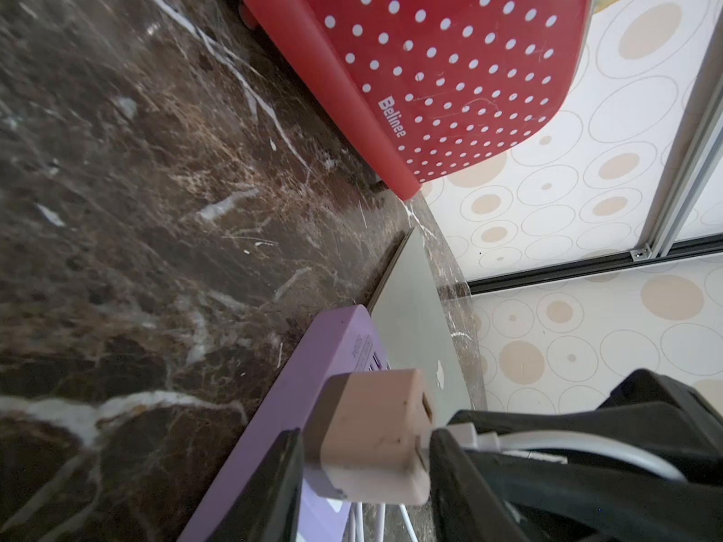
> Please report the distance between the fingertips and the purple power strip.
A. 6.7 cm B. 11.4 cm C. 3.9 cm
A. 6.7 cm
